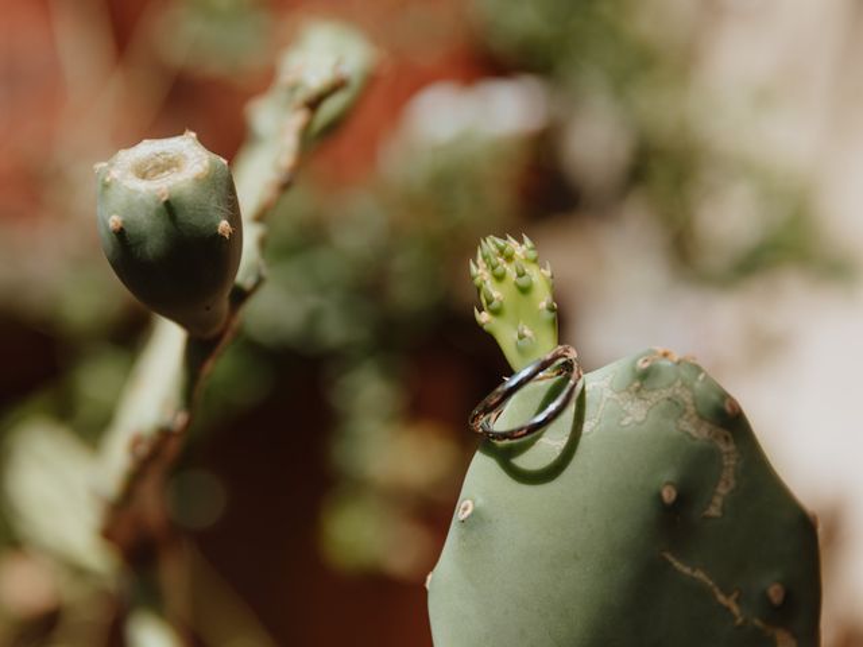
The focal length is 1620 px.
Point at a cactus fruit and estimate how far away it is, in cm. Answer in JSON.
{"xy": [171, 229], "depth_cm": 26.7}
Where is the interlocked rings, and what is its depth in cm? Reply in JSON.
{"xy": [518, 382], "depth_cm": 27.4}
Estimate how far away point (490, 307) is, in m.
0.282
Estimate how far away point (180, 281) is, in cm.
27.5
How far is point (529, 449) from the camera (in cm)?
27.6
